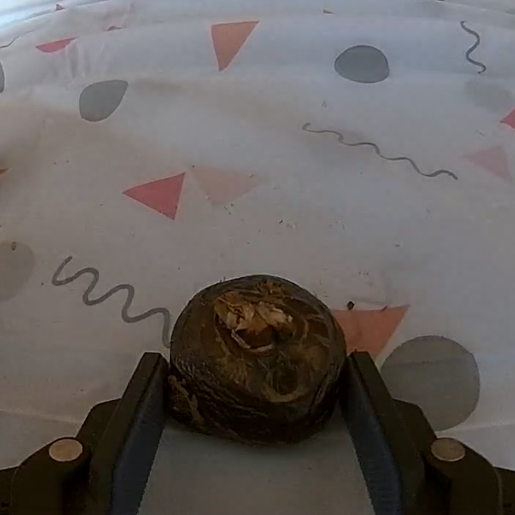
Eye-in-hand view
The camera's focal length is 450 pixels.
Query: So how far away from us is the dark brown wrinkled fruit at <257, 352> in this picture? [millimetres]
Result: 103
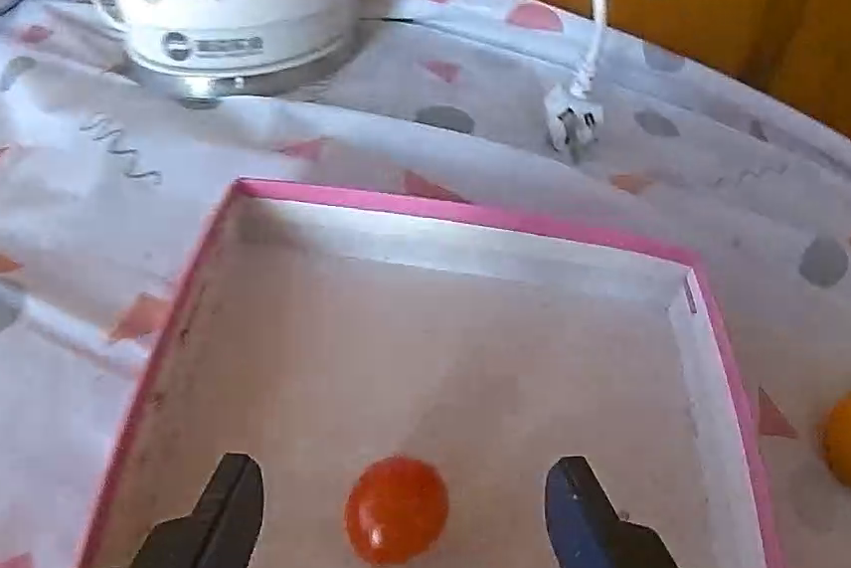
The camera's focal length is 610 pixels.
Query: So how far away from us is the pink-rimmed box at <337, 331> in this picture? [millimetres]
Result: 214
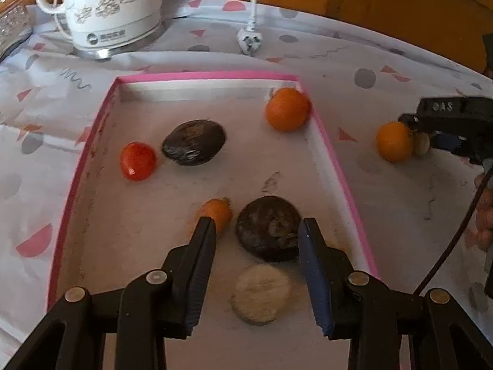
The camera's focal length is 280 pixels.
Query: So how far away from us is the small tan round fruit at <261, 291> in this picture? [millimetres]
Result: 133
